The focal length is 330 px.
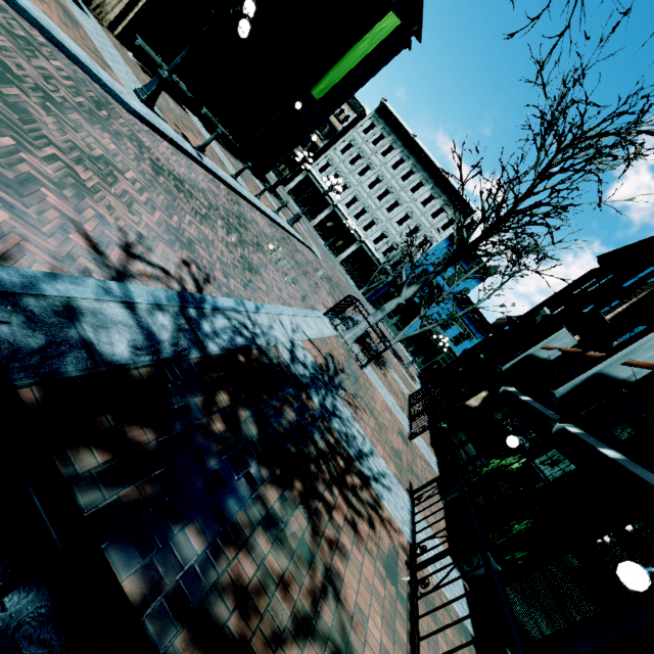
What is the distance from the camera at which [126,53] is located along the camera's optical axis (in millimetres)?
10258

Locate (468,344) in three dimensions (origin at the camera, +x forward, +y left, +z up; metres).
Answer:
(31.80, -13.76, -1.74)

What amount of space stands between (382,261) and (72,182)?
104 ft

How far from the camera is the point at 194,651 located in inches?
68.2

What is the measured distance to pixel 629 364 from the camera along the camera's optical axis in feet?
25.8

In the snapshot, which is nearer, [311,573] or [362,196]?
[311,573]

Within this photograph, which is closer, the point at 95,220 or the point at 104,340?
the point at 104,340

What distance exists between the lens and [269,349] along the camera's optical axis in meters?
5.04

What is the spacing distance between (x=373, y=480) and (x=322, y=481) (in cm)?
161

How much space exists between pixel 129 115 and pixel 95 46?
8.58 ft

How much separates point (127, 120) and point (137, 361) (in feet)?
21.5

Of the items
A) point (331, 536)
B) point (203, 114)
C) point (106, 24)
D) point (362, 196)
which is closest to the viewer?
point (331, 536)

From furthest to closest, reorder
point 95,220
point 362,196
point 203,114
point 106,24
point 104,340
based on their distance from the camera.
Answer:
point 362,196, point 203,114, point 106,24, point 95,220, point 104,340

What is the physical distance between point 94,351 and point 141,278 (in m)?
1.53

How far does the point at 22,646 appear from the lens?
4.11 ft

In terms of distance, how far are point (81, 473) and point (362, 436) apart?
190 inches

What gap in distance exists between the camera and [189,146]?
366 inches

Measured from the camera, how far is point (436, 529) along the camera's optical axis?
635 centimetres

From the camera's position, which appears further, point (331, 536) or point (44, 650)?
point (331, 536)

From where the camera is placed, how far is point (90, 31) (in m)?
8.13

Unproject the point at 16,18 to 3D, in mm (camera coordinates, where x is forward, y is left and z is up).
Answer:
(5254, 4983, 4950)

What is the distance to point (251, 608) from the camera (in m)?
2.15

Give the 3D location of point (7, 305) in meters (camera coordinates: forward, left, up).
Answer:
(2.04, 1.99, 0.14)
